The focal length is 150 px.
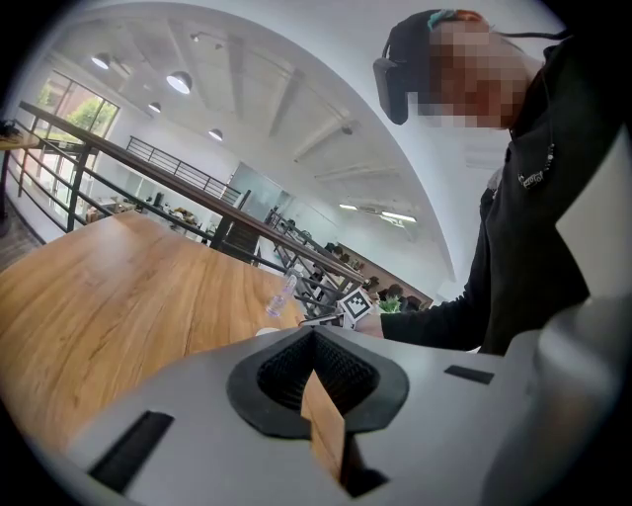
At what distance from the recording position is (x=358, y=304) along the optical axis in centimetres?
34.0

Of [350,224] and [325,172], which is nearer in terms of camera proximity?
[325,172]

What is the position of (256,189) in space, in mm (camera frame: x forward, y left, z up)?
(5754, 2328, 2662)

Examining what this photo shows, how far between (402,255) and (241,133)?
673.9 centimetres

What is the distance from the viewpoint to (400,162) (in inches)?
40.54

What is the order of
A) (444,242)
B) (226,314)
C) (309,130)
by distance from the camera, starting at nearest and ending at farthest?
1. (226,314)
2. (444,242)
3. (309,130)

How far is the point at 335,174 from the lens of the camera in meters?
4.539

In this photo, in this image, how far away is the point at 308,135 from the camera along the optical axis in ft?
11.874

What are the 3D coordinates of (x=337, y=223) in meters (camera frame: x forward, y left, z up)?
(6.581, -1.128, 1.308)

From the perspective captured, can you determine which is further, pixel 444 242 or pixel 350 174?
pixel 350 174

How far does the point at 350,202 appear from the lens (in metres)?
5.520

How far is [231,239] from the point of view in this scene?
4.387 m

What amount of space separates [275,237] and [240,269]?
0.288 m

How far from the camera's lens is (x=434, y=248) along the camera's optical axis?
3.391 metres

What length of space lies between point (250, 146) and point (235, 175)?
1.279m

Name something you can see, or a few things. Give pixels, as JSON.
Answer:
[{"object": "railing", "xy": [118, 156]}]

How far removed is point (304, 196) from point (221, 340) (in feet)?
20.891

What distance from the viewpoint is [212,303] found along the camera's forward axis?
0.416 metres
